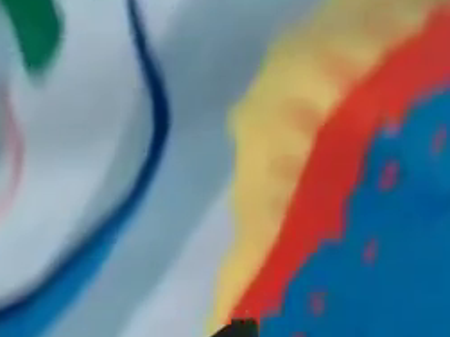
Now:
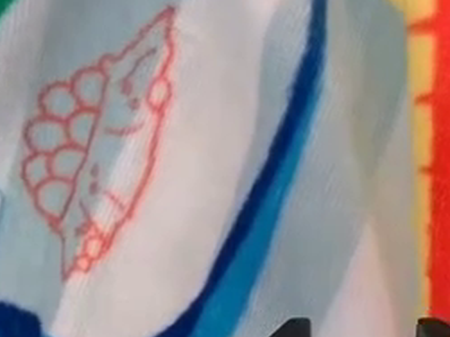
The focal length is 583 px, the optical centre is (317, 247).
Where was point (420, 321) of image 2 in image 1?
on the gripper
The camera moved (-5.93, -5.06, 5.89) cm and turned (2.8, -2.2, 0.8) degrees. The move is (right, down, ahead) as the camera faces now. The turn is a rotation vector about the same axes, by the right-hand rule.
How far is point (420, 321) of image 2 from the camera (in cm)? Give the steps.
Match in image 1: it moves with the camera, so can't triangulate
Estimated depth: about 10.9 cm
